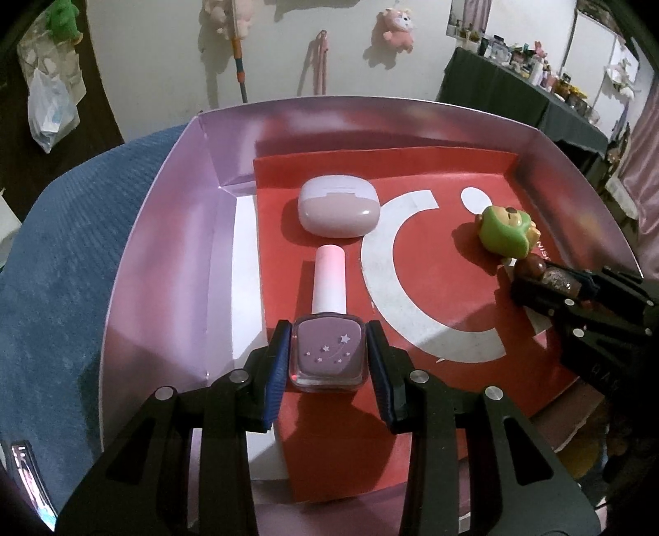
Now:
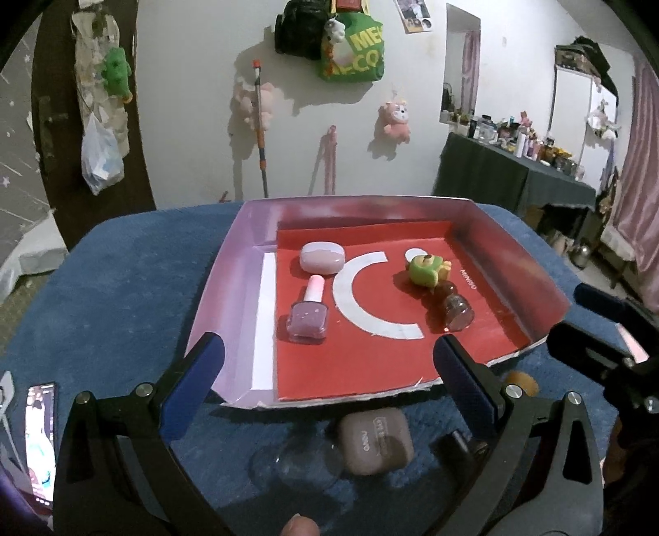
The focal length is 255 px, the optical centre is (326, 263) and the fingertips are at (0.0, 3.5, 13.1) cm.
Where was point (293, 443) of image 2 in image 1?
out of view
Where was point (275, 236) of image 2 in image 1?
[253, 166]
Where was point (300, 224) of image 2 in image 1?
[293, 144]
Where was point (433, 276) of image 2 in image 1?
[522, 244]
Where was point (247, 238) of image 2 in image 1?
[205, 171]
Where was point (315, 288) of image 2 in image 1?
[333, 277]
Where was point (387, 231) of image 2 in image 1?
[430, 158]
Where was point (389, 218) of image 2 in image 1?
[429, 138]
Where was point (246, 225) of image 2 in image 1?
[201, 150]
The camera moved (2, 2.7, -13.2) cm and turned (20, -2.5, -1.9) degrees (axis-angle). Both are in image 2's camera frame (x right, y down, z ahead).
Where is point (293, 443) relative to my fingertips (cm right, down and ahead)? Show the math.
In image 1: out of view, so can't triangulate
Estimated depth ~ 14.7 cm
Right of the camera ~ -2.4 cm
Down from the camera ~ 12.8 cm
Offset = (right, down, depth) - fingertips = (-2.4, 12.8, 14.7) - (0.0, 3.5, 13.1) = (-2.4, 9.3, 1.6) cm
Between the fingers? no
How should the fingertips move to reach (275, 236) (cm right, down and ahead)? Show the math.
In image 1: (253, 166)
Lens distortion: too large to triangulate
Estimated depth ~ 33.0 cm
Right of the camera ~ -6.8 cm
Down from the camera ~ -3.6 cm
Offset = (right, down, depth) - fingertips = (-6.8, -3.6, 33.0) - (0.0, 3.5, 13.1) = (-6.8, -7.1, 19.9) cm
Between the fingers? no
